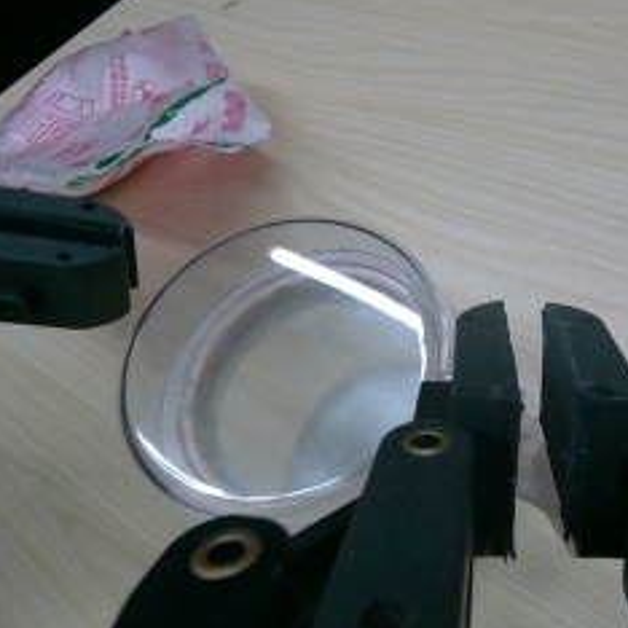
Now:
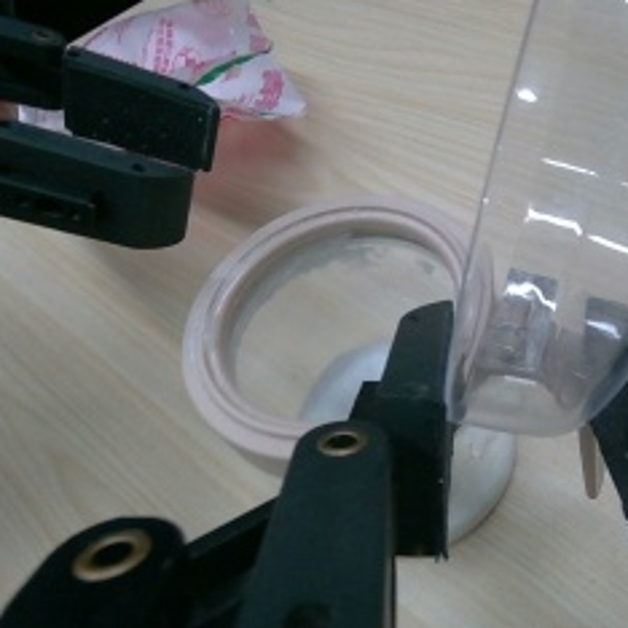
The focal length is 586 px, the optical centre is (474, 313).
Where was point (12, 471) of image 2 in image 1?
[21, 534]
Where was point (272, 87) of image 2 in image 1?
[235, 108]
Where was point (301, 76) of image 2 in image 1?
[265, 89]
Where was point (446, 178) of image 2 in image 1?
[421, 189]
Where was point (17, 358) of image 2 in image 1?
[13, 417]
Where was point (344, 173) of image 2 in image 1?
[318, 192]
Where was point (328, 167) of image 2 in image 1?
[301, 187]
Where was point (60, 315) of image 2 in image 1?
[50, 368]
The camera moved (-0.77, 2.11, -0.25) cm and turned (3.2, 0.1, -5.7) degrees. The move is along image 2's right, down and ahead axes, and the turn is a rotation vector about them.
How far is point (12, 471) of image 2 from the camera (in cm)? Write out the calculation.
Match in image 1: (21, 534)
Lens distortion: small
Corrected for the turn = (21, 534) rotated by (-3.2, -0.1, 5.7) degrees = (-12, 525)
Disparity in y = 525 - 471 = 54 px
Pixels from centre = 525 - 313 = 212 px
Depth = (focal length * move down - pixels from centre * move ahead) / disparity = (586 * 2.11 - 212 * (-0.25)) / 54 = (1236.46 - (-53)) / 54 = 1289.46 / 54 = 23.9 cm
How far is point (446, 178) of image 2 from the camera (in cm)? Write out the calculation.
Match in image 1: (421, 189)
Lens distortion: small
Corrected for the turn = (421, 189) rotated by (-3.2, -0.1, 5.7) degrees = (431, 218)
Disparity in y = 218 - 178 = 40 px
Pixels from centre = 218 - 313 = -95 px
Depth = (focal length * move down - pixels from centre * move ahead) / disparity = (586 * 2.11 - (-95) * (-0.25)) / 40 = (1236.46 - 23.75) / 40 = 1212.71 / 40 = 30.3 cm
